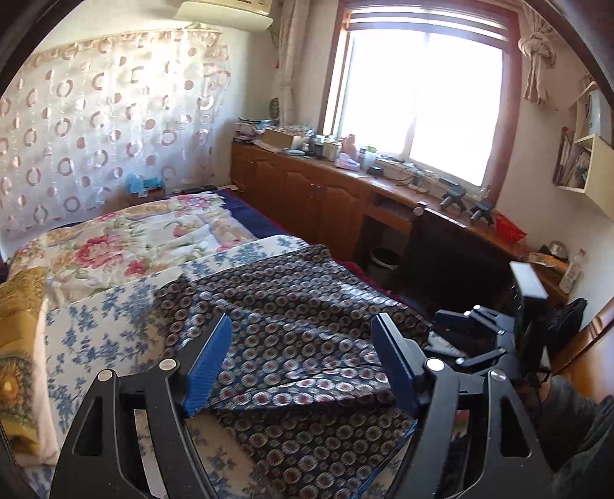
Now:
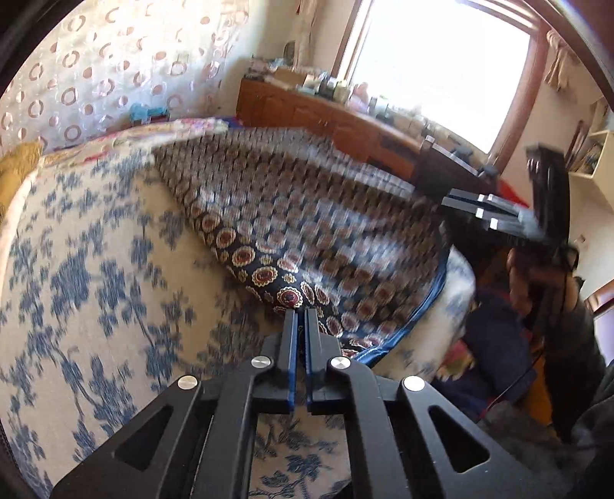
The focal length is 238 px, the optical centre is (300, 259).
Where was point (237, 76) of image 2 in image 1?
[227, 140]
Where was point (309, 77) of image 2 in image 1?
[296, 137]
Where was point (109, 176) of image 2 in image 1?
[122, 319]
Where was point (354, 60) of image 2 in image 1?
[338, 112]
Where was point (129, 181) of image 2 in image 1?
[143, 331]
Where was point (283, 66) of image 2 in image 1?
[270, 128]
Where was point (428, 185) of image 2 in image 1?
[424, 247]
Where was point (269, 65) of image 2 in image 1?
[257, 128]
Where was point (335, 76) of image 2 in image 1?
[321, 130]
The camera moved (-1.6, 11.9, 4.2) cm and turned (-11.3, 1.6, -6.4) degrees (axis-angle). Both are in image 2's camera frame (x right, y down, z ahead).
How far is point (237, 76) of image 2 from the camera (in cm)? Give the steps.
Same point in image 1: (227, 140)
Lens distortion: too large to triangulate
Depth by eye ≈ 157.9 cm
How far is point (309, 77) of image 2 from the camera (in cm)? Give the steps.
Same point in image 1: (296, 137)
Lens distortion: too large to triangulate
Depth by eye ≈ 135.5 cm
